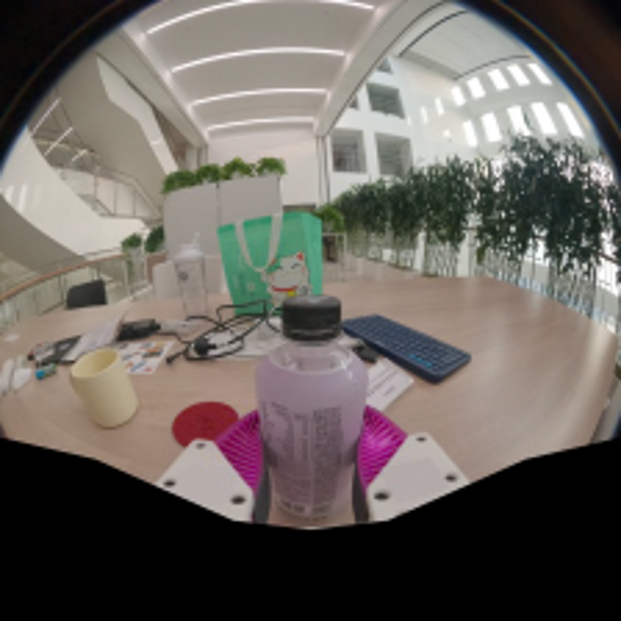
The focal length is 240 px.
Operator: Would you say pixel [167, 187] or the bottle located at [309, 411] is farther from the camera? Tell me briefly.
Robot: I think pixel [167, 187].
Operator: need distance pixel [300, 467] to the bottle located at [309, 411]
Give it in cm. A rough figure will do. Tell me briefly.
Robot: It comes to 4 centimetres.
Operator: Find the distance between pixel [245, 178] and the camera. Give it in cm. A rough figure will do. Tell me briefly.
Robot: It's about 265 centimetres away.
